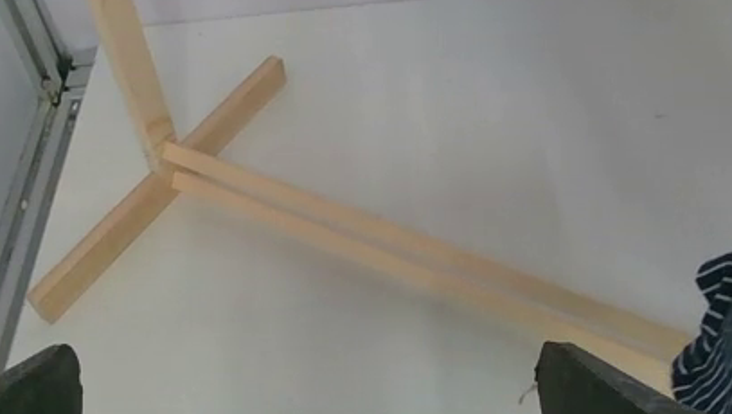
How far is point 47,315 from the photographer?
0.489 meters

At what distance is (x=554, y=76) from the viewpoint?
0.622 meters

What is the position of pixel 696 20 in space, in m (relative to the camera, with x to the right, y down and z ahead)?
(0.268, -0.150, 0.658)

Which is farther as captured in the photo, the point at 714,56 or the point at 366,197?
the point at 714,56

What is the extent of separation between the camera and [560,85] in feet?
2.018

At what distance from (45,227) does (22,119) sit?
0.143 m

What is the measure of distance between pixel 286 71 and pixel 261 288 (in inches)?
8.93

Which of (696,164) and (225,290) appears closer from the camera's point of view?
(225,290)

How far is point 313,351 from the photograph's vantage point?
18.24 inches

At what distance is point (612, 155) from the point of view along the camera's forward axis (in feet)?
1.831

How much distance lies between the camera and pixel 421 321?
473 millimetres

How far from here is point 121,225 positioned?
53.0 cm

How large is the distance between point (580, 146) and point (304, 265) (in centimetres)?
21.7

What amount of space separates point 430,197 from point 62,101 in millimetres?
357

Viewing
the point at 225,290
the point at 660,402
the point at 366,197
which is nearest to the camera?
the point at 660,402

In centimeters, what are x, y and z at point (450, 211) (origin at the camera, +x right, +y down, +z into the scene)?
(5.6, 0.4, 53.2)

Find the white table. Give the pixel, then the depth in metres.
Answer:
(346, 285), 0.496 metres

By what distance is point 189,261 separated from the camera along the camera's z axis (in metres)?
0.519
